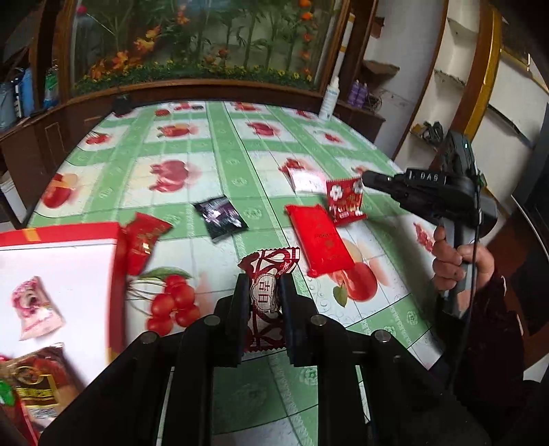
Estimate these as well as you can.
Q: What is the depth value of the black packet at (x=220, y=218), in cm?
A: 23.1 centimetres
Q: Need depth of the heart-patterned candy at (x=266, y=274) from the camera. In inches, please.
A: 4.8 inches
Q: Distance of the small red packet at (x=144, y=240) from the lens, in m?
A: 0.186 metres
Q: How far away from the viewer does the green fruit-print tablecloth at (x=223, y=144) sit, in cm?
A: 38.4 centimetres
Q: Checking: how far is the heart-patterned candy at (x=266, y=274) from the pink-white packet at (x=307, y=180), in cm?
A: 22.9 centimetres
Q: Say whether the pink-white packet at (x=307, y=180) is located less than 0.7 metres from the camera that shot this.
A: yes
